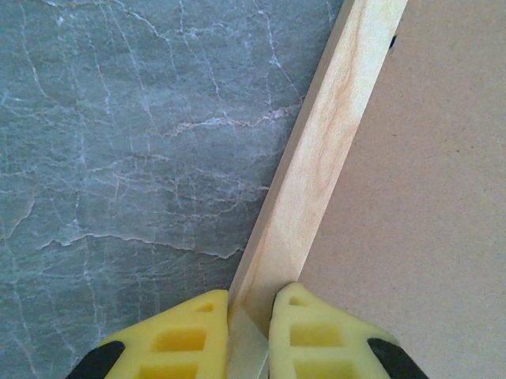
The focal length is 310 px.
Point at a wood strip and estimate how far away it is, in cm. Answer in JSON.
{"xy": [346, 74], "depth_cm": 9.3}
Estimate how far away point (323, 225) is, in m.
0.10
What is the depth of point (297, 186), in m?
0.09
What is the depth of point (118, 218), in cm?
9.7
